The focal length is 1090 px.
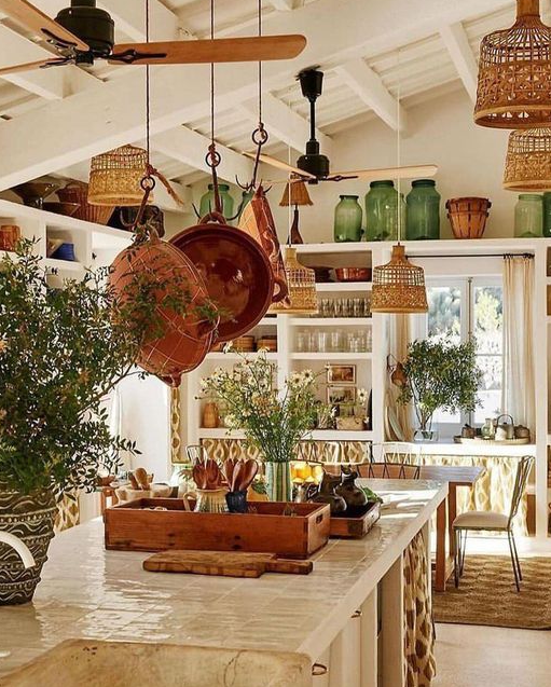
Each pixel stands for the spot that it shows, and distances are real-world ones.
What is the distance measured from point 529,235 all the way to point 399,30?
161 inches

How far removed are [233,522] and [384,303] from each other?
12.9ft

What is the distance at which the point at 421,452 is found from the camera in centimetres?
964

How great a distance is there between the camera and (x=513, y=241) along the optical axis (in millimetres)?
9410

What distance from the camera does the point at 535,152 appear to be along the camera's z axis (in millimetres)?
5894

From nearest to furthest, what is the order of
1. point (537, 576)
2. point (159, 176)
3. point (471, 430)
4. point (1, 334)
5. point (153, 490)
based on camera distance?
point (1, 334)
point (159, 176)
point (153, 490)
point (537, 576)
point (471, 430)

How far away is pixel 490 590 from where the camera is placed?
25.1 feet

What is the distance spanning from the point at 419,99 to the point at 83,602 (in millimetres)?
7801

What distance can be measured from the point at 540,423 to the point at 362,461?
159 cm

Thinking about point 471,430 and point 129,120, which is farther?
point 471,430

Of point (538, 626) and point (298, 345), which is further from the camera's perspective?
point (298, 345)

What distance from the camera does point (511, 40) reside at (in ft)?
13.4

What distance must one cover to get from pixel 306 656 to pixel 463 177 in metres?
7.95

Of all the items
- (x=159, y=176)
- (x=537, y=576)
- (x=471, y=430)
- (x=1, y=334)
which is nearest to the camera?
(x=1, y=334)

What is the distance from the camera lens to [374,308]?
24.9 feet

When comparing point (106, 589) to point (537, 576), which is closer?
point (106, 589)

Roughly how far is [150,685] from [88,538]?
5.41ft

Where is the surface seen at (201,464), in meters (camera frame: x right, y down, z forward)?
(-0.28, 0.45, 4.06)

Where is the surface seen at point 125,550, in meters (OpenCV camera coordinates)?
(-0.53, 0.73, 3.80)

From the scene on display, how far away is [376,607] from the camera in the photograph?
4184 millimetres

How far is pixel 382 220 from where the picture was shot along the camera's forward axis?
32.2 ft

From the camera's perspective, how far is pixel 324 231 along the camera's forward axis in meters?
10.4

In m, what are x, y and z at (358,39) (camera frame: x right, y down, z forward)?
(0.44, -1.62, 5.86)
